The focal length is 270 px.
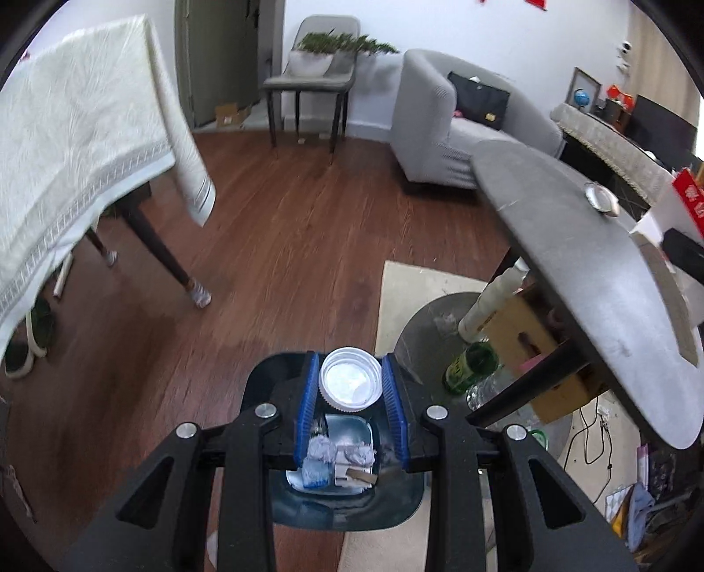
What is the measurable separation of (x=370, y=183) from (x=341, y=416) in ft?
3.260

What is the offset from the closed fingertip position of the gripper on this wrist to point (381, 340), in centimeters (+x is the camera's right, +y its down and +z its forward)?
(8.1, 9.1, 55.2)

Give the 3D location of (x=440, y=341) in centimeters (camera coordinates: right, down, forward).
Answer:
(19.0, 10.5, 54.1)

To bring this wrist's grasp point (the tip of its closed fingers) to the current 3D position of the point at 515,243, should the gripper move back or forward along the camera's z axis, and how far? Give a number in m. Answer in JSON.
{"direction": "forward", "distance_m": 0.021}

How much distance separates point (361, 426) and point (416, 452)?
20.78 inches

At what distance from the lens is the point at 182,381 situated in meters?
0.551

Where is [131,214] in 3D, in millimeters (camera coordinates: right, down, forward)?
(-437, -155, 393)

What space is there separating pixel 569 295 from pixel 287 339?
623 mm

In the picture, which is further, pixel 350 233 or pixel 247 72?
pixel 247 72

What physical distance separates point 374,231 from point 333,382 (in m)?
0.874

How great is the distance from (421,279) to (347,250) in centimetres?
25.6

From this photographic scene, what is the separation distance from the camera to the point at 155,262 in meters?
0.772

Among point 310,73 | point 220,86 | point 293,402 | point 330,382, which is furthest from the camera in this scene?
point 220,86

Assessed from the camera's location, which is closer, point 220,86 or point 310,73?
point 310,73

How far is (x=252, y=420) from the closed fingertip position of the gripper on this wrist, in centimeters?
6.6

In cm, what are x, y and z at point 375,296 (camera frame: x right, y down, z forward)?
(7.3, 1.5, 77.0)

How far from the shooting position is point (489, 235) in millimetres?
1027

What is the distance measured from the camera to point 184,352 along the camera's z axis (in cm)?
59.9

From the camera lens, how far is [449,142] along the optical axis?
2.836ft

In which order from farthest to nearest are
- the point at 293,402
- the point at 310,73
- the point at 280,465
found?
the point at 310,73
the point at 293,402
the point at 280,465

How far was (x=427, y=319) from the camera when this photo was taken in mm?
573

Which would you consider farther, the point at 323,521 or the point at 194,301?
the point at 194,301

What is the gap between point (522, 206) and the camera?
0.179 metres

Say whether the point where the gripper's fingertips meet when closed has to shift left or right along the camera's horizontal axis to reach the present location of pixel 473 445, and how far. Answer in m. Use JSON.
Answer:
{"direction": "right", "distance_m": 0.035}

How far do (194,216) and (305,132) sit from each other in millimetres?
1423

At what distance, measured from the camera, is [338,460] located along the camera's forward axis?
477 mm

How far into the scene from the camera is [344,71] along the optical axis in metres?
1.098
